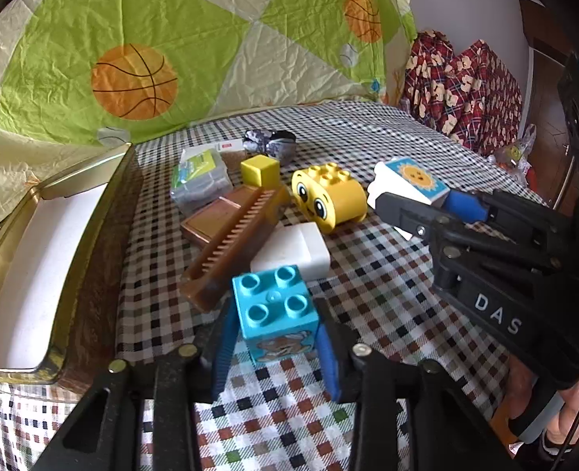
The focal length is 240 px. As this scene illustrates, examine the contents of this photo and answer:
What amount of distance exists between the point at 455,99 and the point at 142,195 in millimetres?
920

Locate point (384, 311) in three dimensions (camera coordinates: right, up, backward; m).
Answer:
(0.058, -0.046, -0.132)

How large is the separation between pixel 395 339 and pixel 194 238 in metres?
0.15

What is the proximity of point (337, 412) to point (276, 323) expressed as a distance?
0.187 ft

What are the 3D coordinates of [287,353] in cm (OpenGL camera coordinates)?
(-0.1, -5.6, -10.4)

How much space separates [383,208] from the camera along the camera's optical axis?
0.433ft

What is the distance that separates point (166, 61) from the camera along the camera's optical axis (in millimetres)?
293

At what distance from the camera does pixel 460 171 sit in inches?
11.44

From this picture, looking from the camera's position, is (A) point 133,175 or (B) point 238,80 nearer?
(A) point 133,175

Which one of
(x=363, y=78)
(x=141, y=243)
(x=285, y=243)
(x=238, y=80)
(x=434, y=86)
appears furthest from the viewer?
(x=434, y=86)

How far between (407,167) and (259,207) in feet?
0.32

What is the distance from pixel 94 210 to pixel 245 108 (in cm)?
40.5

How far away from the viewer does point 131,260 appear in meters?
0.16

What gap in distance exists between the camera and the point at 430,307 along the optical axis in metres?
0.13

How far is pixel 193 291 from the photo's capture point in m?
0.11

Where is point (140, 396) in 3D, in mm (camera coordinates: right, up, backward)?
(-50, -55, -56)

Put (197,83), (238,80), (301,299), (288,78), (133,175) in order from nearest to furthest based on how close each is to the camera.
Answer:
(301,299) → (133,175) → (197,83) → (238,80) → (288,78)

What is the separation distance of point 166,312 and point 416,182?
0.17 meters

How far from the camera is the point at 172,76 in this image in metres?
0.32

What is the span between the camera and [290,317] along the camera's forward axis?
92mm

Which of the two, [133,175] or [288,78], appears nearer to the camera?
[133,175]

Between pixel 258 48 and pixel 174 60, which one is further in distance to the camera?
pixel 258 48

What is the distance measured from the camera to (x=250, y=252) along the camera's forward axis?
0.444 feet
